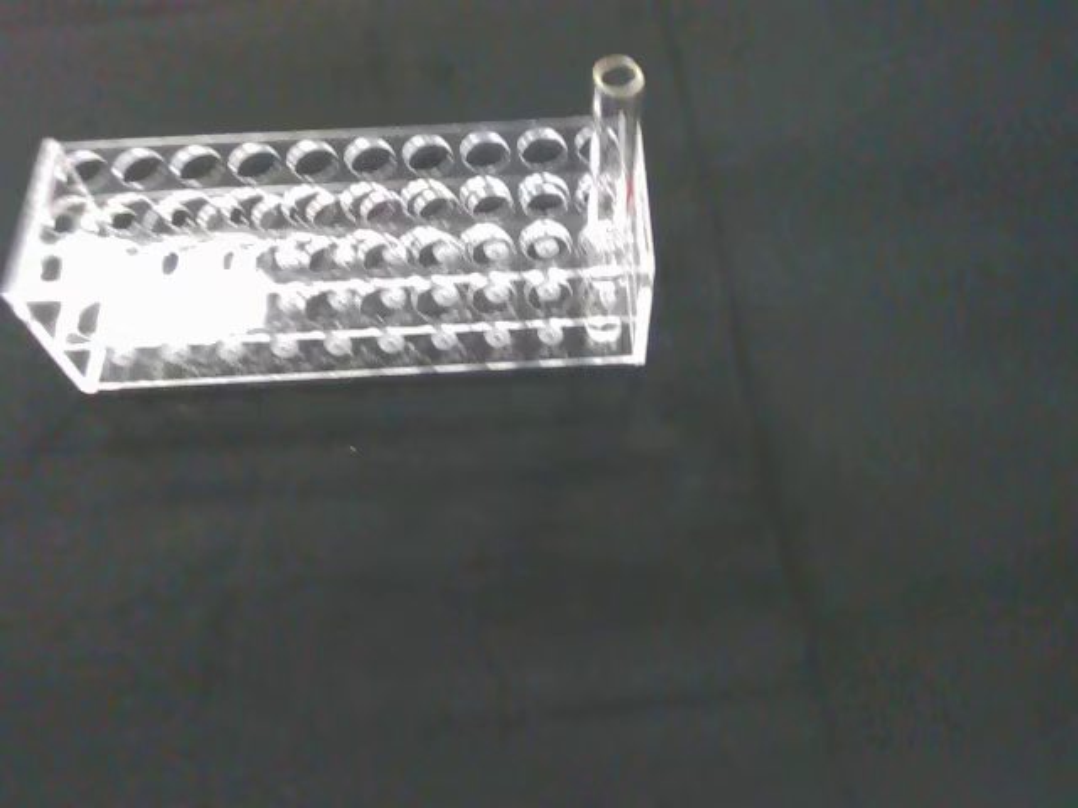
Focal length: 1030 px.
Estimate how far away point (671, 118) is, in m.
0.528
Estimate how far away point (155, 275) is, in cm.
44.5
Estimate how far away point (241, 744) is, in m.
0.381
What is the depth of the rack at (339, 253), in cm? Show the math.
Physical size ≈ 25.5 cm
Edge pixels: (14, 244), (648, 209)
Size in the image = √((648 − 14)² + (244 − 209)²) = 635 px
Depth = focal length × physical size / size in the image = 1030 × 25.5 / 635 = 41.4 cm
